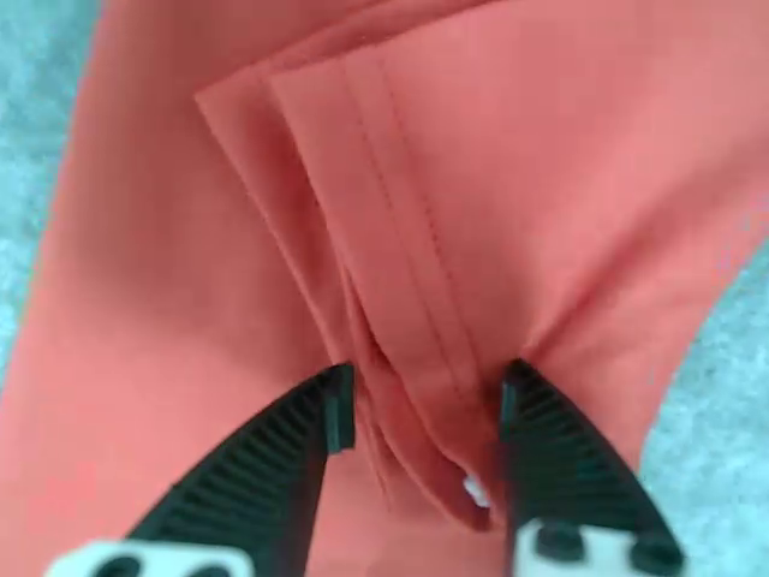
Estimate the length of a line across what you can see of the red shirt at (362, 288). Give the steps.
True size ≈ 14.2 cm
Opposite edges: (33, 288), (722, 288)
Size in the image = 722 − 33 = 689 px
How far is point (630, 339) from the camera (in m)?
0.110
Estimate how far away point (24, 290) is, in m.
0.124
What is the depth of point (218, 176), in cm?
10.6
